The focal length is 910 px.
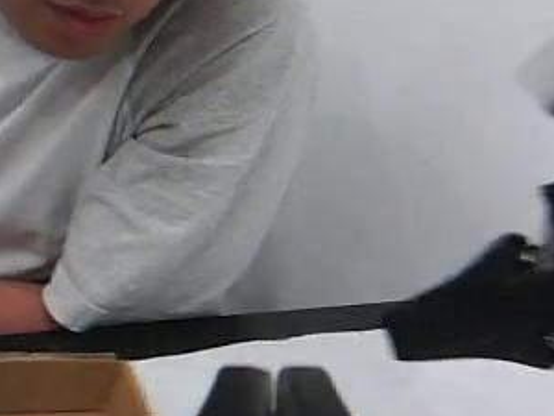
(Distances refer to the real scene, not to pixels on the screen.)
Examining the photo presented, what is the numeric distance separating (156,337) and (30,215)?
13.4 centimetres

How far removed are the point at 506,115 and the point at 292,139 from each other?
0.357 meters

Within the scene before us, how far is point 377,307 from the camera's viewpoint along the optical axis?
85.0cm

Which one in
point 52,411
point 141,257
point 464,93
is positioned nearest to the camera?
point 52,411

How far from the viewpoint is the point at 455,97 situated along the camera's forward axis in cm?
99.0

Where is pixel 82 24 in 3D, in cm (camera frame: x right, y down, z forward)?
(-12.1, -11.4, 56.5)

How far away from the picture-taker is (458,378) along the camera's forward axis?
2.508 feet

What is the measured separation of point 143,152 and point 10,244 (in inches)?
5.74

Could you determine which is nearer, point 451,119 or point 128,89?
point 128,89

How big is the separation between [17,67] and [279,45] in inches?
7.24

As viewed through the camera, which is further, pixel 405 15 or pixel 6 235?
pixel 405 15

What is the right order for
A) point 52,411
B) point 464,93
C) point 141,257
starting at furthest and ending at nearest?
point 464,93 → point 141,257 → point 52,411

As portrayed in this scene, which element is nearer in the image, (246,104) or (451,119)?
(246,104)

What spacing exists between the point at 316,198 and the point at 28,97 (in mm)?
616

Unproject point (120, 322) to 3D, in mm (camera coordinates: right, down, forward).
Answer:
(-121, 89, 708)

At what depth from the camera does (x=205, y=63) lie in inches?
23.95

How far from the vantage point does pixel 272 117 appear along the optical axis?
2.048 feet

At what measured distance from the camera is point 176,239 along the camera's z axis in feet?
2.134

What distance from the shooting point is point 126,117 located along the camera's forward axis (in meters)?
0.645

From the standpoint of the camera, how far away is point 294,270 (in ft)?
4.147

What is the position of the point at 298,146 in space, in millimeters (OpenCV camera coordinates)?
(16, -46, 677)

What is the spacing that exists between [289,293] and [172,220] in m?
0.646

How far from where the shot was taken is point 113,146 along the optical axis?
2.171 feet
